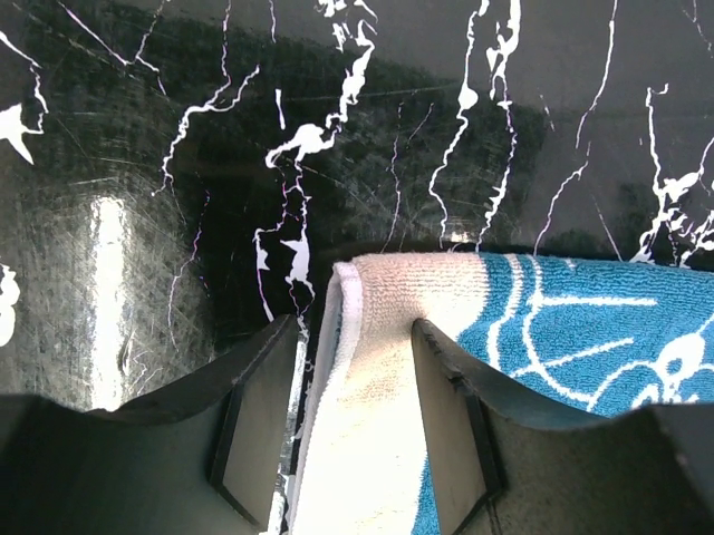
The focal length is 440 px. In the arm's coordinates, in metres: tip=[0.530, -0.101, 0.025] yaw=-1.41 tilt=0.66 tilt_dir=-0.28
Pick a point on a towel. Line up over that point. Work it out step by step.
Towel: at (608, 339)
Going straight down, the gripper lands at: (353, 327)
Gap right in the image ≈ 0.115 m
Gap up in the image ≈ -0.019 m
Image right, in the arm's axes = (cos(yaw), sin(yaw)) = (cos(-1.41), sin(-1.41)) = (0.160, -0.987)
Image up, in the arm's axes = (-sin(yaw), cos(yaw)) = (0.987, 0.160)
Move = gap right × image right + gap up × image up = 0.115 × (0.160, -0.987) + (-0.019) × (0.987, 0.160) = (0.000, -0.117) m
New position = tip + move = (0.530, -0.101) + (0.000, -0.117) = (0.530, -0.218) m
Distance to move = √(0.000² + (-0.117)²) = 0.117 m
Lined up before moving (within 0.02 m)? 0.117 ≥ 0.02, so no
